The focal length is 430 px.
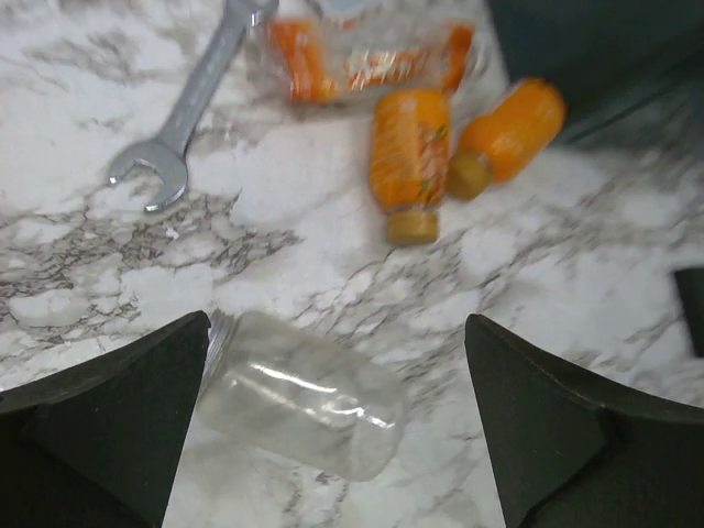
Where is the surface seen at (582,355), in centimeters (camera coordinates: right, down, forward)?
(21.6, 8.2, 40.8)

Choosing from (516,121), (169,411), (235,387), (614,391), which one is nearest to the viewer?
(614,391)

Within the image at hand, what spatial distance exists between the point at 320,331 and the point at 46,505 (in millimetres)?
245

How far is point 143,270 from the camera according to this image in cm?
28.1

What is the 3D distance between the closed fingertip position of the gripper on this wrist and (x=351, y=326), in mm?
179

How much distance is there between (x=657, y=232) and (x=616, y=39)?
25.6 cm

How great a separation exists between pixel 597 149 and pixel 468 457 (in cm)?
36.5

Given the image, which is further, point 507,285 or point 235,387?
point 507,285

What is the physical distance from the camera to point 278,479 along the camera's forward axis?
28.4 cm

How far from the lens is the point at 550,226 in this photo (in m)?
0.430

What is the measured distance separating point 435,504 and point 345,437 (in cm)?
8.8

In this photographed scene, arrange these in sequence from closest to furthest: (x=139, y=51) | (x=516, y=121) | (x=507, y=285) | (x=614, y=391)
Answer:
(x=614, y=391)
(x=139, y=51)
(x=516, y=121)
(x=507, y=285)

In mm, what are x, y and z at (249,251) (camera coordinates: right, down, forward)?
(-77, -13, 310)

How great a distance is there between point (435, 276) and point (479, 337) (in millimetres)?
233

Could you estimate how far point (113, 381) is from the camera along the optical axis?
0.091m

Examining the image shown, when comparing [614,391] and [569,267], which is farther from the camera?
[569,267]

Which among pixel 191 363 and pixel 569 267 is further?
pixel 569 267

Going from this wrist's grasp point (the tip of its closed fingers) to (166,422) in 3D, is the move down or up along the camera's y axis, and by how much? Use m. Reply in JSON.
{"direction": "down", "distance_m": 0.023}

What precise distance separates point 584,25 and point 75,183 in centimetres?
41.0

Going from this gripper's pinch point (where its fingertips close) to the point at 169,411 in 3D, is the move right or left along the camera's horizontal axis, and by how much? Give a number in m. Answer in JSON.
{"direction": "left", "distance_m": 0.045}

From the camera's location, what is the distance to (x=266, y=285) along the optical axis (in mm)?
309

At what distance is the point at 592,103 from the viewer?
0.366m

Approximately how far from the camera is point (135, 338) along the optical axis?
0.271 m

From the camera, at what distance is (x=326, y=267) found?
0.330 metres

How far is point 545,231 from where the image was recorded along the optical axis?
42.6cm

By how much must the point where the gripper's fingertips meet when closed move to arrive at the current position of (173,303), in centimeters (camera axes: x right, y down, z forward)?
(-11.4, 0.3, 13.4)

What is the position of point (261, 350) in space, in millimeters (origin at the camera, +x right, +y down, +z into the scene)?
(-65, 56, 298)
